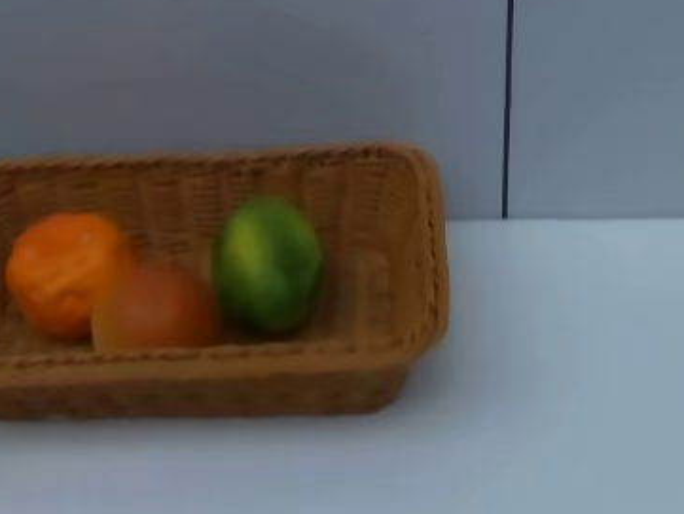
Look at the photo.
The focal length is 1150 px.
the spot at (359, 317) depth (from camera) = 66.5 centimetres
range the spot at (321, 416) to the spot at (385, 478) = 5.7 centimetres
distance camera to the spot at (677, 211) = 72.3 centimetres
